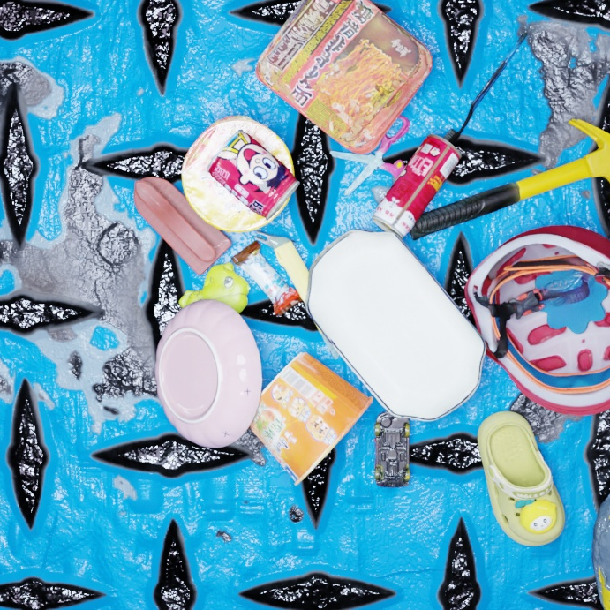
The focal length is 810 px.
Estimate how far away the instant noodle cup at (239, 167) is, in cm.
104.1
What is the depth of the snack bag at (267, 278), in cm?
109.1
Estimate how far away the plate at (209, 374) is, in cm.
103.8
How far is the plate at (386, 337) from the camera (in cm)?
105.3
